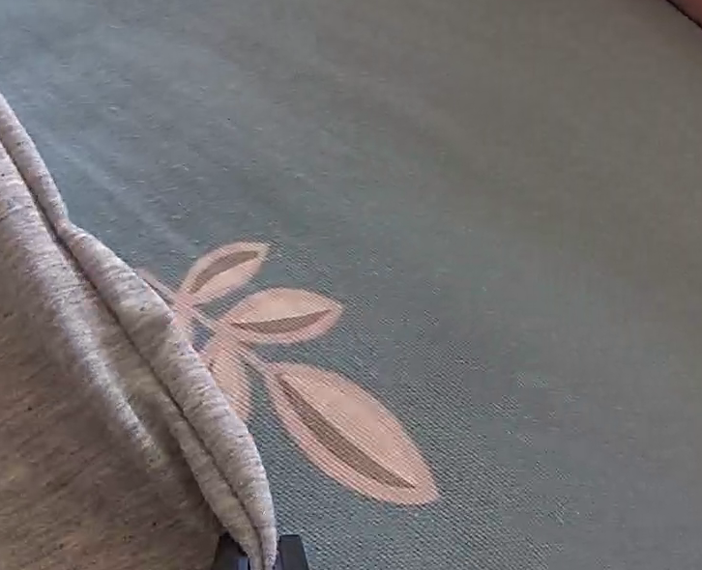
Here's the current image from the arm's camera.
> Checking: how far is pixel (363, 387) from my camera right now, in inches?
9.3 inches
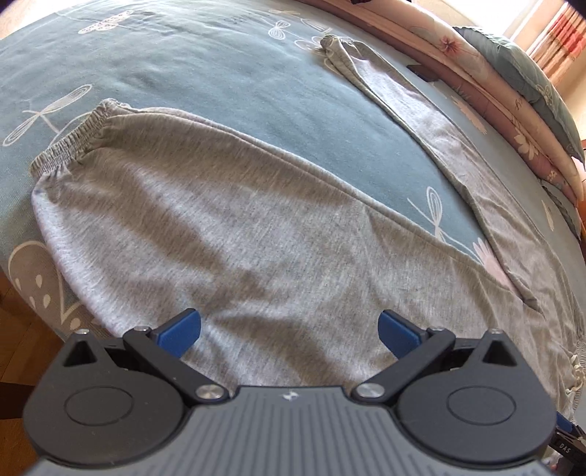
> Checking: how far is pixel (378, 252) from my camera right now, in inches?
8.5 inches
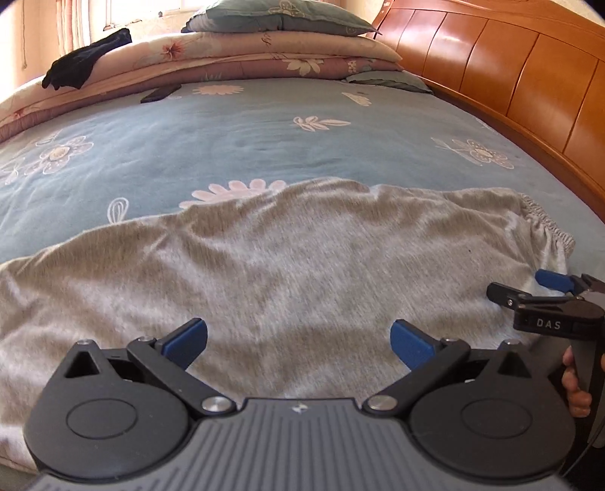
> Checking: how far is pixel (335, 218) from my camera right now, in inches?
10.9 inches
